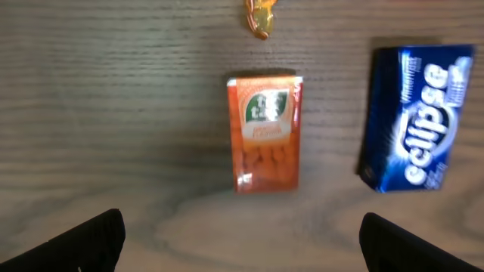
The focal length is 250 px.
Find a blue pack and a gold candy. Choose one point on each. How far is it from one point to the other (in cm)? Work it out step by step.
Blue pack: at (416, 116), depth: about 11.8 cm
Gold candy: at (261, 19), depth: about 12.1 cm
Offset in the image plane: about 8.9 cm
Depth offset = 12.1 - 11.8 = 0.3 cm
Distance = sqrt(offset in the image plane^2 + depth offset^2) = sqrt(8.9^2 + 0.3^2) = 8.9 cm
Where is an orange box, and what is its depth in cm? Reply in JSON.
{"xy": [265, 131], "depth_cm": 12.4}
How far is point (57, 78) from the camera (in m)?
0.126
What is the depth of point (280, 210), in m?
0.155
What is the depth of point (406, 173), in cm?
12.6
